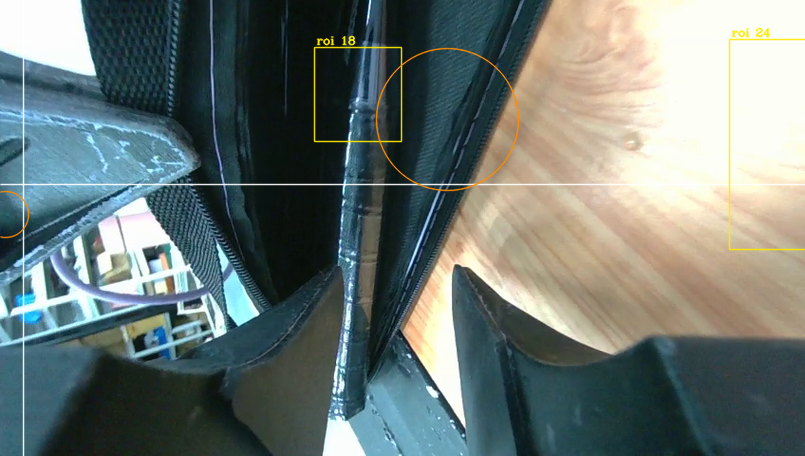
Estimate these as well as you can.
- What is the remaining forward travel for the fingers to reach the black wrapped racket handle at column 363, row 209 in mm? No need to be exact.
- approx. 18 millimeters
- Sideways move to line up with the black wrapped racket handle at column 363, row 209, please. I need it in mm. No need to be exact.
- left 7 millimeters
